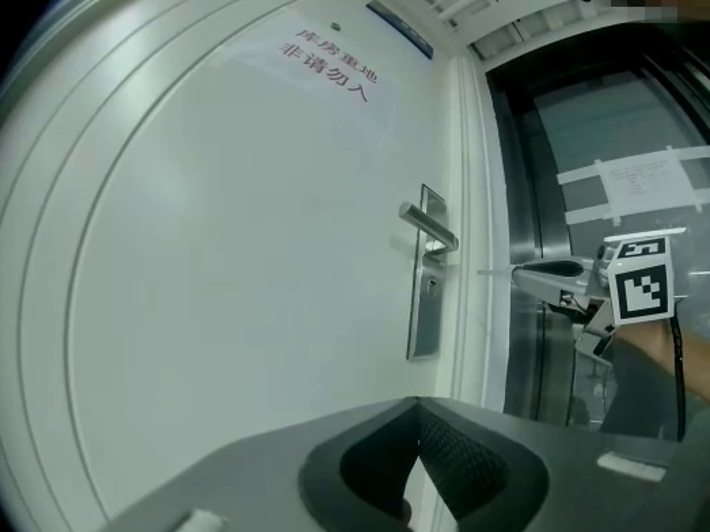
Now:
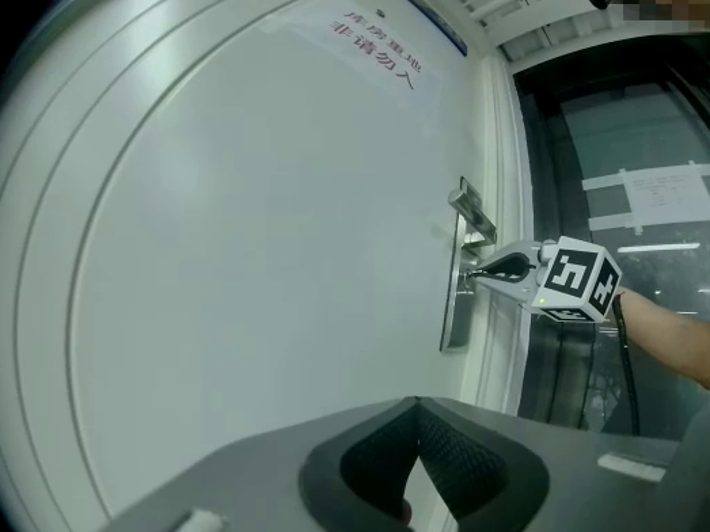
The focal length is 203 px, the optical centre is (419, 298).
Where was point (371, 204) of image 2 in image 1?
[322, 225]
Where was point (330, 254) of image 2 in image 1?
[284, 278]
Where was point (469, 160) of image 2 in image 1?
[432, 167]
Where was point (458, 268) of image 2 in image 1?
[420, 276]
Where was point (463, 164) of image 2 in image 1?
[426, 171]
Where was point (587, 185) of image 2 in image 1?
[562, 179]
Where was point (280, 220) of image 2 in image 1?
[235, 252]
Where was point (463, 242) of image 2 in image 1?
[425, 250]
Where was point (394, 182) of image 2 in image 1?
[346, 200]
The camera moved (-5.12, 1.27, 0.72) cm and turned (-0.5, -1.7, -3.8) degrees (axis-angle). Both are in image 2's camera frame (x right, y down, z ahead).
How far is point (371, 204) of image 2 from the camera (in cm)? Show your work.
Match in image 1: (322, 225)
Lens distortion: too large to triangulate
Depth ≈ 23.8 cm
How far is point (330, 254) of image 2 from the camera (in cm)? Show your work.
Match in image 1: (284, 278)
Lens distortion: too large to triangulate
Depth ≈ 20.6 cm
